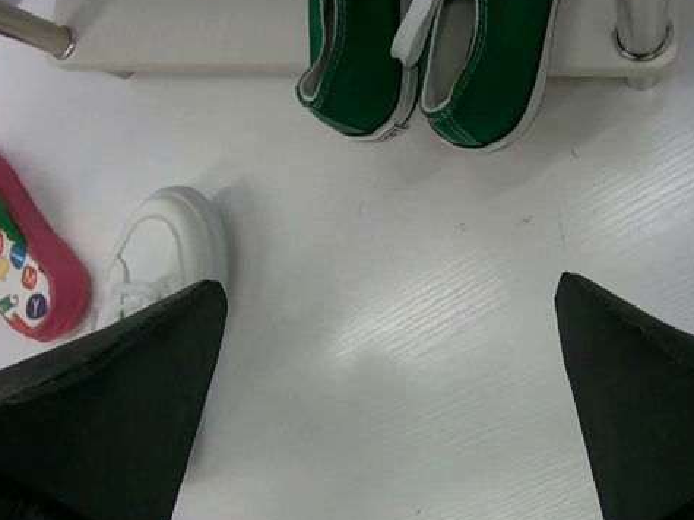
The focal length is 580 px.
Prompt: After a 180-degree roll of the camera about its lens axis, is the green sneaker @ (479, 22) pictured to the left or right of the white sneaker @ (174, 247)?
Response: left

Prompt: A robot ignoring depth compares the image sizes of the white sneaker @ (174, 247) and the green sneaker @ (479, 22). Would it overestimate or underestimate the true size of the white sneaker @ (174, 247) relative to the green sneaker @ (479, 22)?
Response: underestimate

Prompt: If the white sneaker @ (174, 247) were pushed sideways until it fit snugly against the green sneaker @ (479, 22), which way would it travel in the photo, right or left?
Response: right

Prompt: For a loop over y counting down from height-1 in top-left-origin pixel coordinates, which is reached first, the green sneaker @ (479, 22) or the white sneaker @ (174, 247)?
Response: the white sneaker

Prompt: If you read the image row by row starting at the top edge, which of the white sneaker @ (174, 247) or the green sneaker @ (479, 22) comes up first?
Response: the green sneaker

